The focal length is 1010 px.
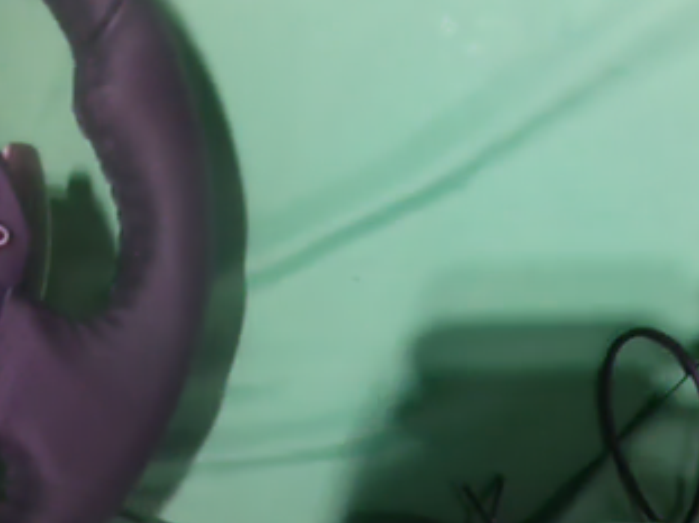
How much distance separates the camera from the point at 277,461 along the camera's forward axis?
1.438 ft

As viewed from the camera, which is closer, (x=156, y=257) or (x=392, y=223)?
(x=156, y=257)

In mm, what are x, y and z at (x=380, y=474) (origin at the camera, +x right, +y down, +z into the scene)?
(13, 91, 432)

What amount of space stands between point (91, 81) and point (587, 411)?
9.02 inches

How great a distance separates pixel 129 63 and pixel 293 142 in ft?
0.32

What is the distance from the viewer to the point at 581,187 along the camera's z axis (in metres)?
0.40

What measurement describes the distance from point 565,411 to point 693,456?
0.185ft

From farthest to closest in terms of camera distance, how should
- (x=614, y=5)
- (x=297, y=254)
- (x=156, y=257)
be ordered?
(x=297, y=254), (x=614, y=5), (x=156, y=257)

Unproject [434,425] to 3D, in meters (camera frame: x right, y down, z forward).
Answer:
(0.036, 0.069, 0.426)

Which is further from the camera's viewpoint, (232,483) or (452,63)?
(232,483)

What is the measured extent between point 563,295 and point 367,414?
0.318 feet

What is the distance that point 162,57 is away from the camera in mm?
340

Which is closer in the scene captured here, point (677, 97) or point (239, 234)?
point (677, 97)

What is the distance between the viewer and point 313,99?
0.42 m

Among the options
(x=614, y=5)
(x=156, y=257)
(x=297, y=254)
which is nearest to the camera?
(x=156, y=257)

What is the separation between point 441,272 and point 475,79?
79 millimetres

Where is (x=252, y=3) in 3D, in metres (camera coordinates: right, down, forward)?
(-0.037, -0.101, 0.414)

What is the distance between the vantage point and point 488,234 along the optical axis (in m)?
0.41

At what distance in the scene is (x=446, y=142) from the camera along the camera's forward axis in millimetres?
409

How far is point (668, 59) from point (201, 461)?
25.5cm

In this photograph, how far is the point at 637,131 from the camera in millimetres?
396

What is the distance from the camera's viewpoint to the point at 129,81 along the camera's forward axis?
0.34 m

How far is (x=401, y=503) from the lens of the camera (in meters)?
0.43
